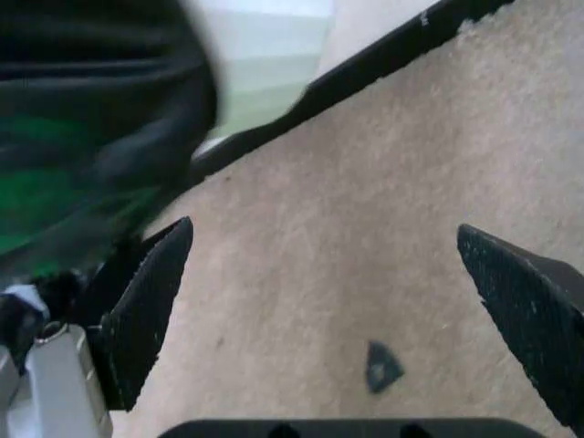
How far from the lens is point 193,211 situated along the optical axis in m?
0.718

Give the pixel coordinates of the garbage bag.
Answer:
(92, 128)

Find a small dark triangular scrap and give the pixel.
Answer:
(381,366)

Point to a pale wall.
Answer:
(265, 55)

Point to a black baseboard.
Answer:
(365, 64)
